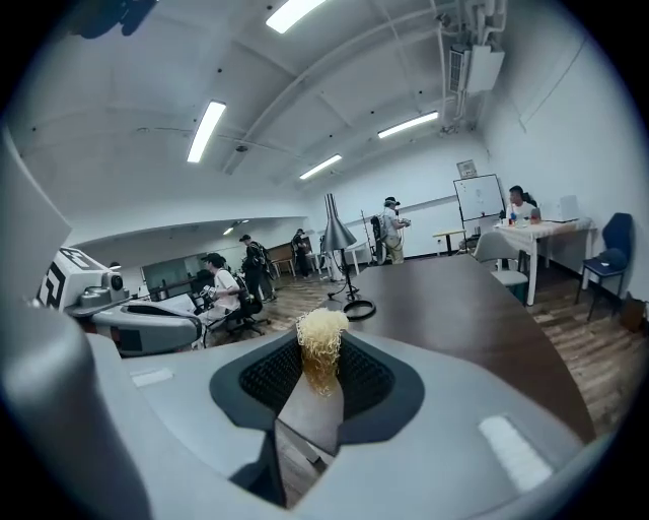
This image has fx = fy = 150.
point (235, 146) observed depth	256.7 centimeters
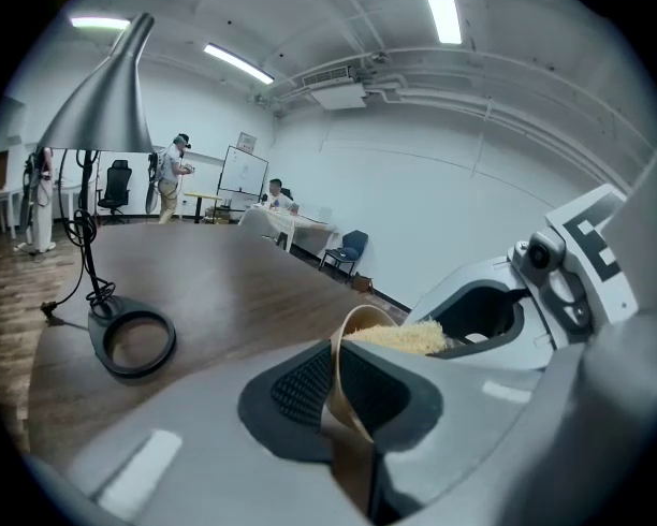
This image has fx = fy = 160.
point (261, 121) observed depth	298.4 centimeters
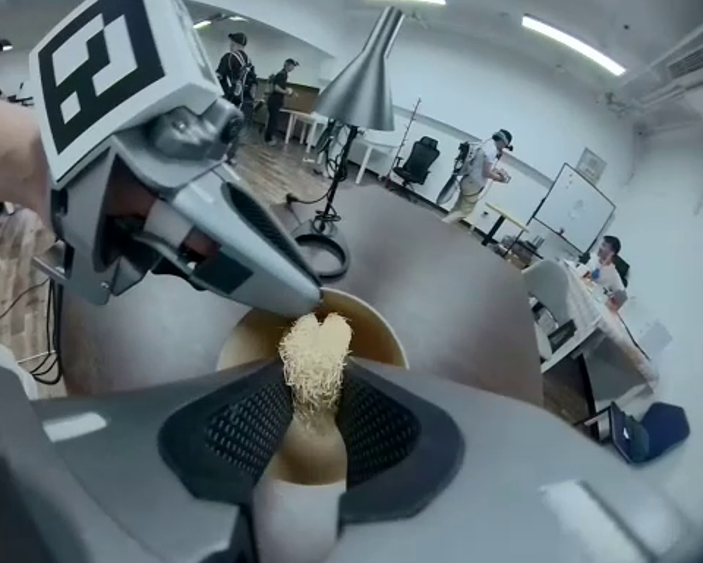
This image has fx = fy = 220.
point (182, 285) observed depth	28.9 centimeters
